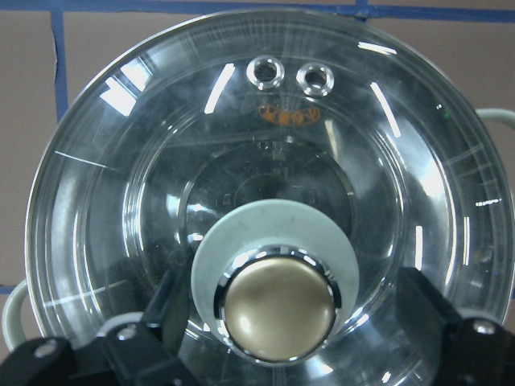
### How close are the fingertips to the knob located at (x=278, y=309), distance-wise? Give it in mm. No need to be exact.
33mm

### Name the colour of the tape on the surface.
The tape is blue.

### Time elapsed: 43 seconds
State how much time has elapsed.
43 seconds

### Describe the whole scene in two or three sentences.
A round, clear lid with a knob in the middle is seen from above, resting on what looks like a pot with pale handles at the sides. Dark gripper fingers reach in from the bottom corners. The surface underneath is brownish and marked with strips of blue tape.

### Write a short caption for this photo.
Gripper above a clear pot lid

